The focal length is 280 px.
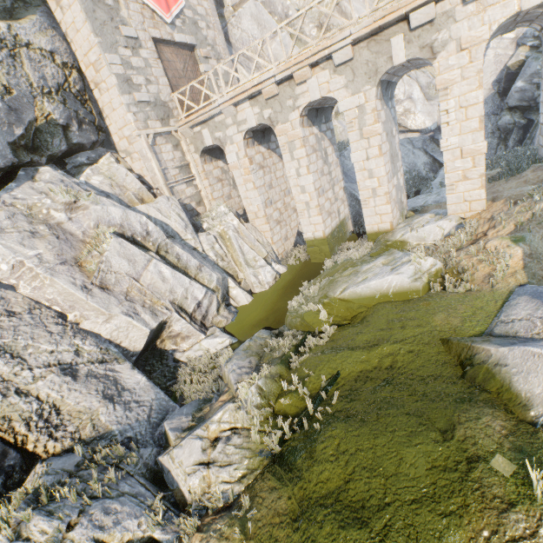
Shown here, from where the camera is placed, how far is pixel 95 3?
444 inches

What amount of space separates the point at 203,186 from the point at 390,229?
393 inches

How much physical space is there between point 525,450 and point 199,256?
10.9 m

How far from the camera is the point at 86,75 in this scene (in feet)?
40.9

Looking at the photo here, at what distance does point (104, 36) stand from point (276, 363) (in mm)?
14727

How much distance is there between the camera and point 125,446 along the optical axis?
6.94 m

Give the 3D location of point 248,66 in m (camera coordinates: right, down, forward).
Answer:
(-1.66, -14.65, 19.75)

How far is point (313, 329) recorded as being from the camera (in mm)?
8308

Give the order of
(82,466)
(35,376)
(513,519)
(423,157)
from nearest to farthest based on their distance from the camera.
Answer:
(513,519) → (82,466) → (35,376) → (423,157)

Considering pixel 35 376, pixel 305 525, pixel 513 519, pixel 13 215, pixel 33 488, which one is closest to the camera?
pixel 513 519

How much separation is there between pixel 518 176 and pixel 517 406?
10308mm

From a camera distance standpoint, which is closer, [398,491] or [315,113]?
[398,491]

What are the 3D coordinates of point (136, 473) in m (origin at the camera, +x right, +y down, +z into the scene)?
(-2.89, 4.33, 6.02)

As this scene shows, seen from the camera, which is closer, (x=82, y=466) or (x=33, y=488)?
(x=33, y=488)

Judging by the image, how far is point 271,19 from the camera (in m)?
21.2

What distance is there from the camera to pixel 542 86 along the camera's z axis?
9979mm

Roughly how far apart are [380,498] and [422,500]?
1.71ft

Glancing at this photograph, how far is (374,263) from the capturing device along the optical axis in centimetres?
889

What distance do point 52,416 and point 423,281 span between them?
9.80 meters

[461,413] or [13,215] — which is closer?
[461,413]

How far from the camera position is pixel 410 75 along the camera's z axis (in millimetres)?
21168

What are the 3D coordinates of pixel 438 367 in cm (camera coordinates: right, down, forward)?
(320, 185, 534)

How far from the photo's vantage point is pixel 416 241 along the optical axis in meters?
10.1
